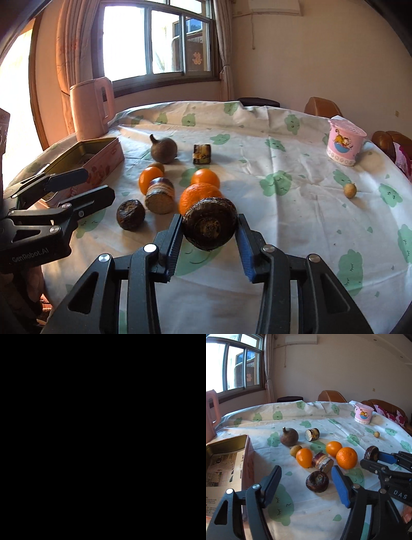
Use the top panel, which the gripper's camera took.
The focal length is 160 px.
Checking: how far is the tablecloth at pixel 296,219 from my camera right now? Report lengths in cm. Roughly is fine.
16cm.

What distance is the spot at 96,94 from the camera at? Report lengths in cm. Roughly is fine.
Looks like 38cm.

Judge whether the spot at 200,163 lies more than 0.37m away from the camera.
No

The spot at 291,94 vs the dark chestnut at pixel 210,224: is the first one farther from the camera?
Yes

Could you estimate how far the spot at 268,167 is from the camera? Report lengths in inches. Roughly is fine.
It's 10in away.

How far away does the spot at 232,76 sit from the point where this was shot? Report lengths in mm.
It's 2043mm away.

